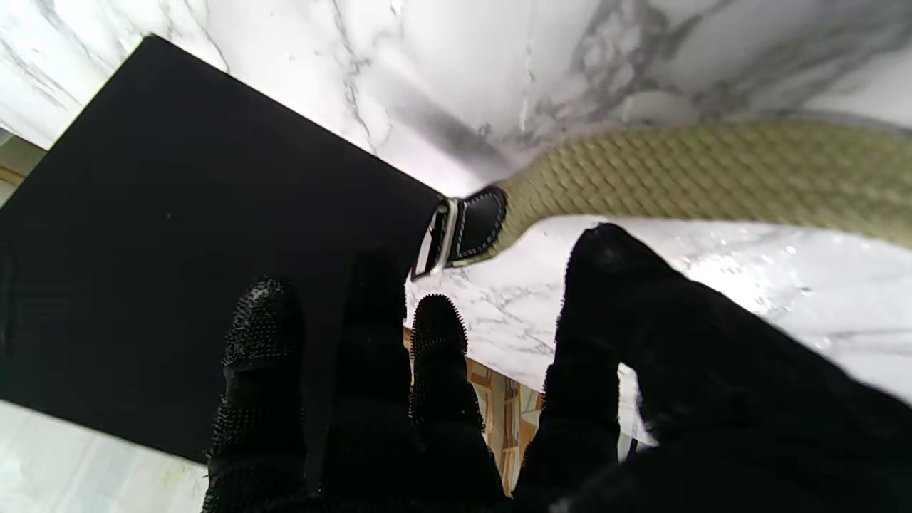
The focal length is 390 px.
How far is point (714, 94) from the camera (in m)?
0.104
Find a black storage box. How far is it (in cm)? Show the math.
Position in the image: (179, 235)
Edge pixels: (113, 435), (276, 102)
Span in the image = √((276 - 113)² + (435 - 102)²) = 371 px
True span ≈ 14.3 cm
Distance from the camera = focal length · true span / span in the image = 390 · 14.3 / 371 = 15.0 cm
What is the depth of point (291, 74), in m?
0.157
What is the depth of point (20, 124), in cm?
33.6
